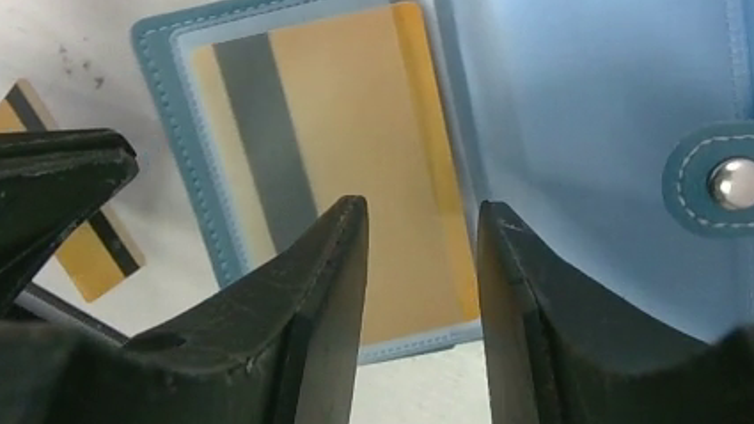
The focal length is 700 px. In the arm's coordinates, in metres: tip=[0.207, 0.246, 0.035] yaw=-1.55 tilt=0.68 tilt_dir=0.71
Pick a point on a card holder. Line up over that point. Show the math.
Card holder: at (612, 57)
Going straight down, the gripper lands at: (463, 176)
Offset right in the image: about 0.033 m
Offset up in the image: about 0.034 m
Image right, in the arm's axes = (cos(yaw), sin(yaw)) = (cos(-1.55), sin(-1.55)) = (0.021, -1.000)
Image up, in the arm's axes = (-sin(yaw), cos(yaw)) = (1.000, 0.021)
Move = offset right * image right + offset up * image up = 0.033 * (0.021, -1.000) + 0.034 * (1.000, 0.021) = (0.035, -0.032) m
Target = tip + move = (0.207, 0.246) + (0.035, -0.032) = (0.242, 0.214) m
Distance to move = sqrt(0.035^2 + (-0.032)^2) = 0.047 m
Already lined up (within 0.02 m)? 0.047 >= 0.02, so no
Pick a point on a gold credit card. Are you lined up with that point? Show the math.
Gold credit card: at (322, 110)
Going straight down, the gripper lands at: (463, 176)
Offset right in the image: about -0.028 m
Offset up in the image: about 0.018 m
Image right, in the arm's axes = (cos(yaw), sin(yaw)) = (cos(-1.55), sin(-1.55)) = (0.021, -1.000)
Image up, in the arm's axes = (-sin(yaw), cos(yaw)) = (1.000, 0.021)
Move = offset right * image right + offset up * image up = -0.028 * (0.021, -1.000) + 0.018 * (1.000, 0.021) = (0.017, 0.028) m
Target = tip + move = (0.207, 0.246) + (0.017, 0.028) = (0.224, 0.274) m
Distance to move = sqrt(0.017^2 + 0.028^2) = 0.033 m
Lined up (within 0.02 m)? 0.033 >= 0.02, so no
